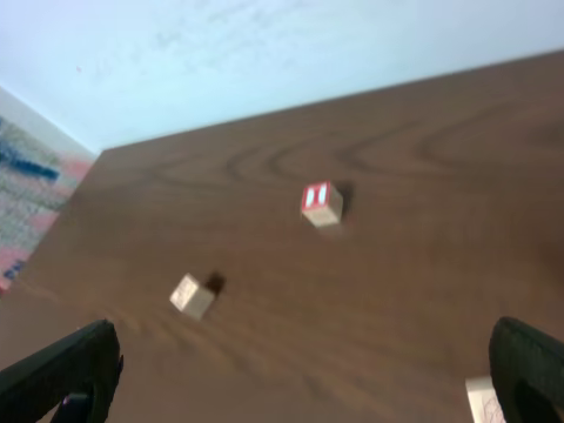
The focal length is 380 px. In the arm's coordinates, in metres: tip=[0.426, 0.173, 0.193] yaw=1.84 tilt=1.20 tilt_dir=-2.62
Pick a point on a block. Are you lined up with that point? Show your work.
Block: pixel (321, 197)
Spot straight below the gripper: below the picture
Error right in the picture ≈ -0.080 m
Error up in the picture ≈ 0.215 m
Picture right, in the arm's axes = (cos(yaw), sin(yaw)) = (cos(1.84), sin(1.84)) = (-0.266, 0.964)
Picture up, in the arm's axes = (-sin(yaw), cos(yaw)) = (-0.964, -0.266)
Move = error right × picture right + error up × picture up = -0.080 × (-0.266, 0.964) + 0.215 × (-0.964, -0.266) = (-0.186, -0.134) m
Goal = tip + move = (0.426, 0.173) + (-0.186, -0.134) = (0.240, 0.039) m
Distance to move = √((-0.186)² + (-0.134)²) = 0.229 m
Lined up (within 0.02 m)? 0.229 ≥ 0.02, so no
